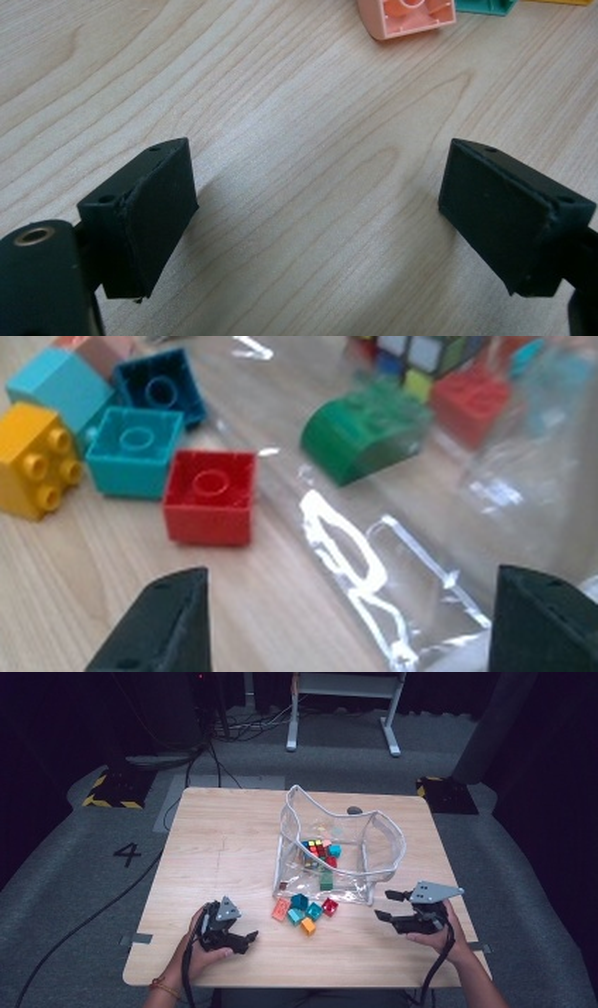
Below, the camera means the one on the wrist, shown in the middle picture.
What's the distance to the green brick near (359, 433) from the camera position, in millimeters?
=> 236mm.
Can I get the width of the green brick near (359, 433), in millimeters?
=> 36mm.
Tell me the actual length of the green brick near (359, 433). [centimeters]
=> 5.1cm.
